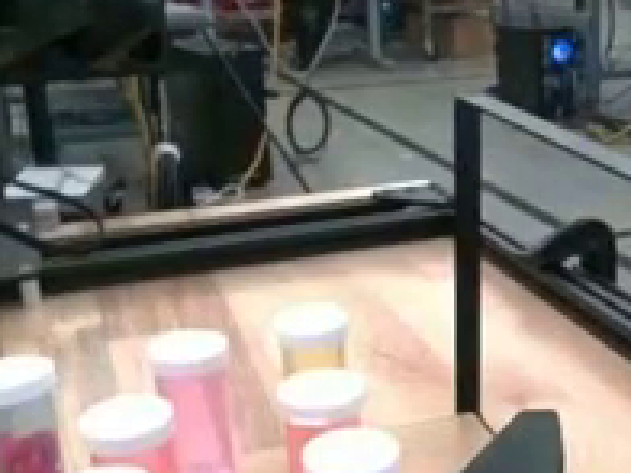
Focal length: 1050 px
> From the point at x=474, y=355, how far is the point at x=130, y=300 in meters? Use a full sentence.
Taking depth into account, the point at x=474, y=355 and the point at x=130, y=300 are 0.287 m apart.
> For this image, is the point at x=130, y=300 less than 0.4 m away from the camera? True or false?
False.
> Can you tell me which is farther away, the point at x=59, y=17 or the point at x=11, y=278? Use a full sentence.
From the camera's viewpoint, the farther of the point at x=59, y=17 and the point at x=11, y=278 is the point at x=11, y=278.
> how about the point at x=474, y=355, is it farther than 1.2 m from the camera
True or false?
False.
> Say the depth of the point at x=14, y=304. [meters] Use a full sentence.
The z-distance from the camera to the point at x=14, y=304 is 0.735 m.
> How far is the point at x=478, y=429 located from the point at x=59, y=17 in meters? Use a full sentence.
A string stretched from the point at x=478, y=429 to the point at x=59, y=17 would measure 0.310 m.
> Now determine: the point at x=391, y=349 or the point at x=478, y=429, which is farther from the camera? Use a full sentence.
From the camera's viewpoint, the farther of the point at x=391, y=349 and the point at x=478, y=429 is the point at x=391, y=349.
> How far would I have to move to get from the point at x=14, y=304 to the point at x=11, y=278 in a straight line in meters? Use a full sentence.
The point at x=11, y=278 lies at a distance from the point at x=14, y=304 of about 0.024 m.
